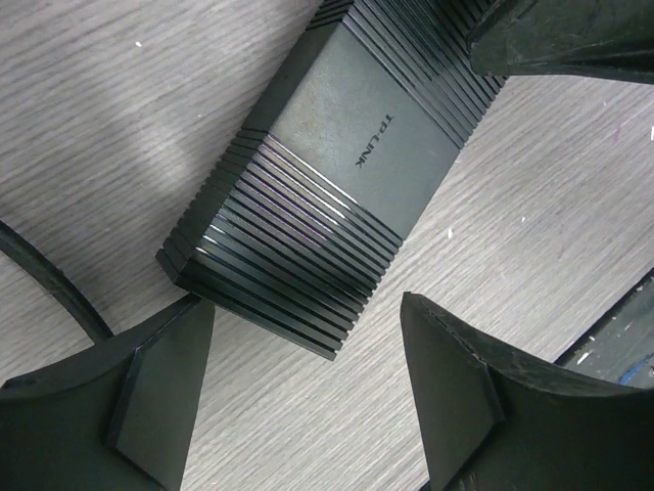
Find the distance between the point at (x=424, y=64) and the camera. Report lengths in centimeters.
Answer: In camera coordinates, the point at (x=424, y=64) has a depth of 14 centimeters.
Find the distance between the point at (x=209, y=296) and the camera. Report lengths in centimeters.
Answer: In camera coordinates, the point at (x=209, y=296) has a depth of 13 centimeters.
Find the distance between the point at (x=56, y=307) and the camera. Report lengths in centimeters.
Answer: In camera coordinates, the point at (x=56, y=307) has a depth of 13 centimeters.
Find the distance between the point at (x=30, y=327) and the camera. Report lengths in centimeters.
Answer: In camera coordinates, the point at (x=30, y=327) has a depth of 13 centimeters.
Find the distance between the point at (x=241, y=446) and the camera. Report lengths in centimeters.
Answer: In camera coordinates, the point at (x=241, y=446) has a depth of 18 centimeters.
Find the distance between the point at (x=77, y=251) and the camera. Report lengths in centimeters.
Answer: In camera coordinates, the point at (x=77, y=251) has a depth of 13 centimeters.
